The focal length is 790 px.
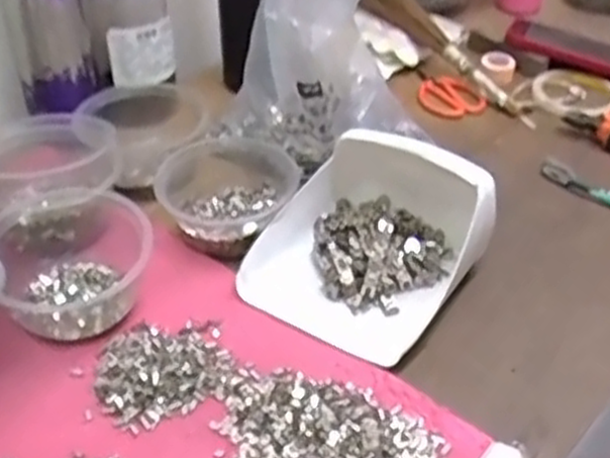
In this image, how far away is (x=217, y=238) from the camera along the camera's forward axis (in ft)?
2.096

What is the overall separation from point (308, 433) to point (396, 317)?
0.410 ft

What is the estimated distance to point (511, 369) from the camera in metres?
0.560

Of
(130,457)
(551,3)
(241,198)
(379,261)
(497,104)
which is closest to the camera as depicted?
(130,457)

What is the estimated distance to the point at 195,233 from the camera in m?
0.637

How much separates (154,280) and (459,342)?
0.234 metres

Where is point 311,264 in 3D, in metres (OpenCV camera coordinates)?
(0.005, 0.028, 0.625)

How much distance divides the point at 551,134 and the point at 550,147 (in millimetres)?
15

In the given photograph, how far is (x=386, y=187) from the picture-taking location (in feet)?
2.195

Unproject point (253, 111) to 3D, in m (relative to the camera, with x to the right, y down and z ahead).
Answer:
(-0.048, -0.111, 0.758)

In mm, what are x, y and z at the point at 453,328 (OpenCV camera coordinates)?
(111, 74, 581)

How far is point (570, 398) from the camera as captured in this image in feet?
1.762

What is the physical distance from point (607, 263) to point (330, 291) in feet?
0.787

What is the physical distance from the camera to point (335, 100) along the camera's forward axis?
74.9 cm

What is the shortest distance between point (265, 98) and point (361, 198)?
5.70 inches

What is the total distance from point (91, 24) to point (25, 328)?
31.3 centimetres

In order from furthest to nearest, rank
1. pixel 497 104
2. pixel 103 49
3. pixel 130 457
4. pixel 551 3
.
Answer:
pixel 551 3, pixel 497 104, pixel 103 49, pixel 130 457

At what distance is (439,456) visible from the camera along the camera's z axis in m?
0.491

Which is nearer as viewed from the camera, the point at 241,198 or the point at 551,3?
the point at 241,198

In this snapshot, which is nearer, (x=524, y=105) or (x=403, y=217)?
(x=403, y=217)

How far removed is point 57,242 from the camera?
63.0cm

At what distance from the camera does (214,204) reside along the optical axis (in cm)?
68.9

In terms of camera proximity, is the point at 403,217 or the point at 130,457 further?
the point at 403,217
